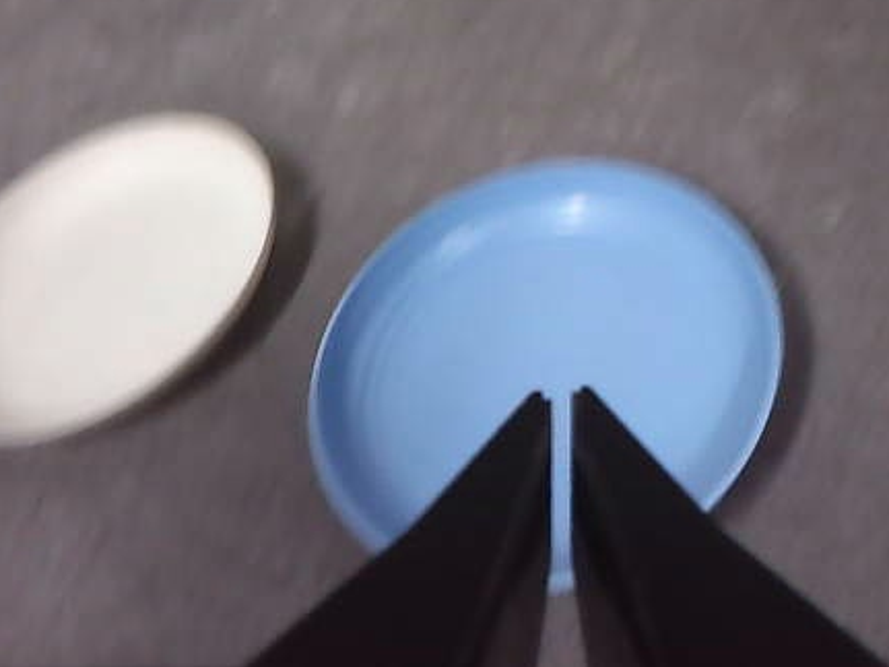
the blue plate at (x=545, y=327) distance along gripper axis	26.1 cm.
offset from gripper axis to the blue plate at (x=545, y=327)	0.5 cm to the left; 13.2 cm down.
